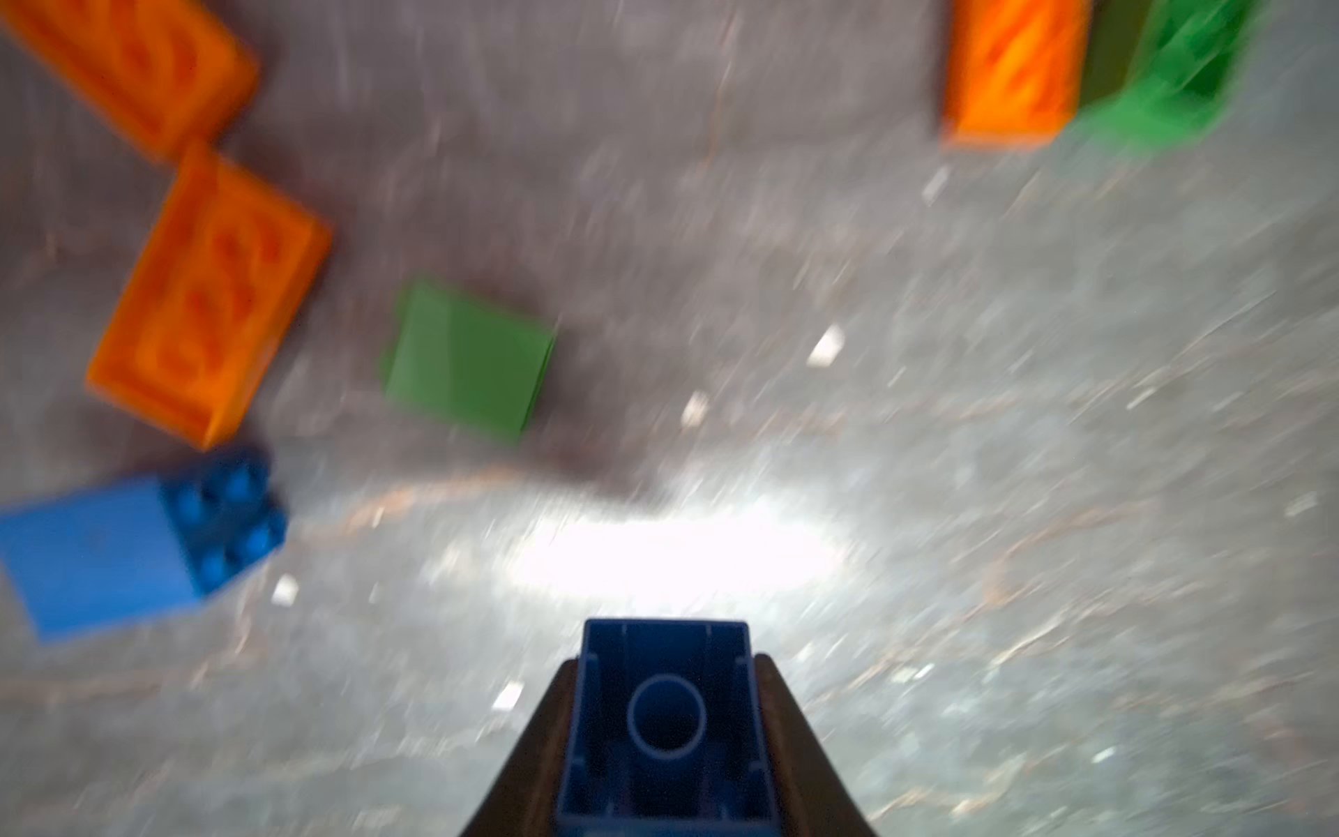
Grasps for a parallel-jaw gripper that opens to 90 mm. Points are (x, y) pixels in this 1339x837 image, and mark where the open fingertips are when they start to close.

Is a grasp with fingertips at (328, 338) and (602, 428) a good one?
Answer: Yes

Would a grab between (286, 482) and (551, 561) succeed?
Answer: No

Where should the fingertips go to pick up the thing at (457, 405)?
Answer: [[452, 446], [506, 269]]

